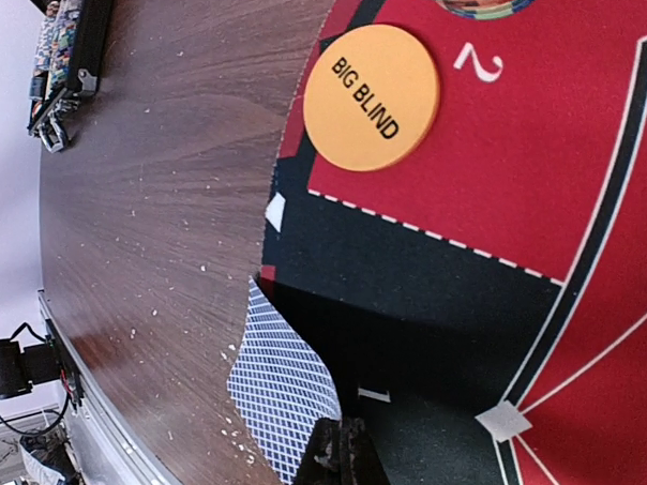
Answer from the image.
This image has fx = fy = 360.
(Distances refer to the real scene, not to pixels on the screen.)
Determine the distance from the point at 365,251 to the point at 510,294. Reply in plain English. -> The 3D distance between the point at 365,251 and the point at 510,294 comes to 1.9 inches.
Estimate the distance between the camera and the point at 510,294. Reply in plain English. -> Relative to the camera, the point at 510,294 sits at a depth of 3.5 inches.
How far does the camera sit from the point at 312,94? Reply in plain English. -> Relative to the camera, the point at 312,94 sits at a depth of 4.7 inches.
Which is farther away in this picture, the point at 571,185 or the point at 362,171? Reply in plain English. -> Between the point at 571,185 and the point at 362,171, the one lying at greater depth is the point at 362,171.
